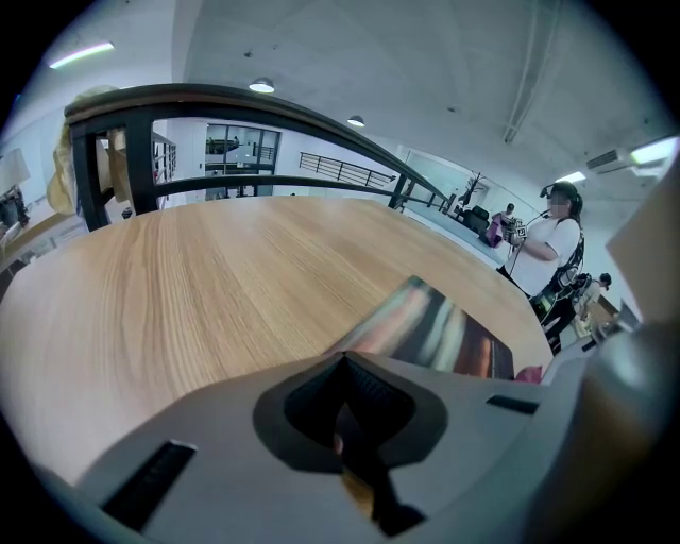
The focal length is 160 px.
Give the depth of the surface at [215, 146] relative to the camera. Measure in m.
It's roughly 3.498 meters from the lens.
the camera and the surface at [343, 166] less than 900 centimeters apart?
Yes
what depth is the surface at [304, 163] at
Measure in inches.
Looks like 222.6 inches.
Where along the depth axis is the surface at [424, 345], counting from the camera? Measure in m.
Roughly 0.139 meters from the viewpoint.
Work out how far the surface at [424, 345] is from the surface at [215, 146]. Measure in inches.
261.6 inches or so.
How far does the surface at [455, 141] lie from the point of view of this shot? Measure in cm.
Maybe 311.0 centimeters.
